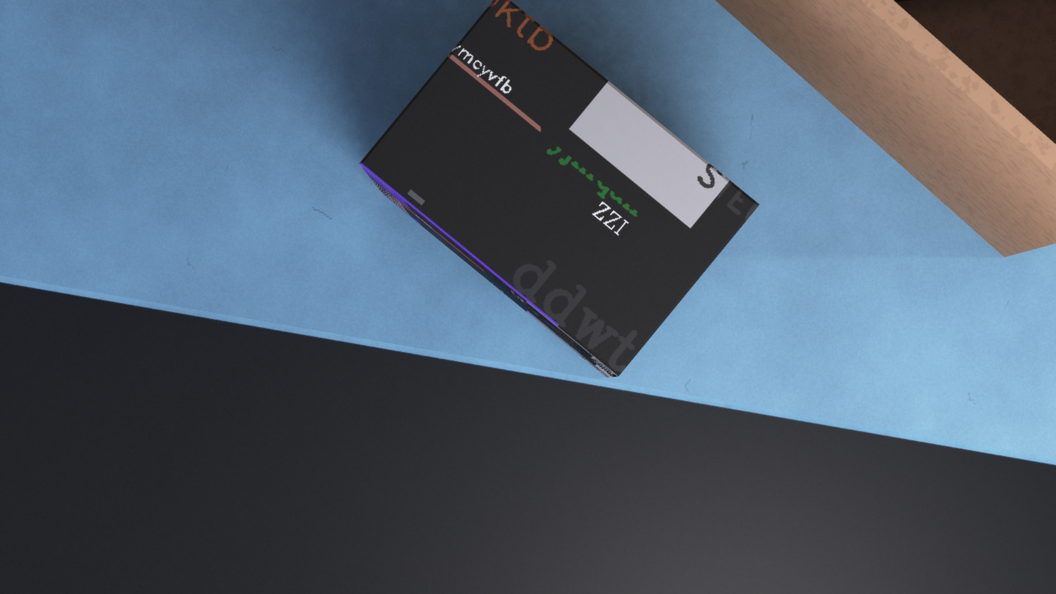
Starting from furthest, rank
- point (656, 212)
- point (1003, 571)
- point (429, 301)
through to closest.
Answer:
point (1003, 571)
point (429, 301)
point (656, 212)

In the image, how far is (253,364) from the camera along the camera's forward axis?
185.7 centimetres

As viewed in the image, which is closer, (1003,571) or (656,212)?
(656,212)

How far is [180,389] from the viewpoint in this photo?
1.857 m

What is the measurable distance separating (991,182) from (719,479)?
2.735 ft

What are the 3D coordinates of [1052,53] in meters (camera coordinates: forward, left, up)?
(1.150, -0.169, 0.078)

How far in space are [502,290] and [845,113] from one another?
0.127 metres

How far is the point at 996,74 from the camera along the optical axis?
115.0 centimetres

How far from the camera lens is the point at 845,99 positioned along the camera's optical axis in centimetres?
111.8

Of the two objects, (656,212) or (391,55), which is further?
(391,55)

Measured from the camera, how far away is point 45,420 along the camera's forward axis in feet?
6.092

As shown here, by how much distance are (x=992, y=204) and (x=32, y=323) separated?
884mm

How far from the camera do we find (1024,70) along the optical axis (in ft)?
3.772

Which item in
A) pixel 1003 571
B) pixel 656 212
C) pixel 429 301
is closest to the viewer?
pixel 656 212

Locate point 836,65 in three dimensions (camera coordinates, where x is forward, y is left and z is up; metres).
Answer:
(1.071, -0.093, 0.069)

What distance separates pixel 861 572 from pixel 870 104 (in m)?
0.798

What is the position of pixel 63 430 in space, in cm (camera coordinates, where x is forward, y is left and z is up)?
(185.7, 24.2, -7.0)

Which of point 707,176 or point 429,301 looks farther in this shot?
point 429,301

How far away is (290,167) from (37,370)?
0.732 meters

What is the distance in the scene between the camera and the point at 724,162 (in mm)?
1152

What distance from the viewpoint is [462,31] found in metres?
1.153

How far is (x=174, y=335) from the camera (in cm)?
185.8

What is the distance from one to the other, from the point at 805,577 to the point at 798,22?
2.742ft
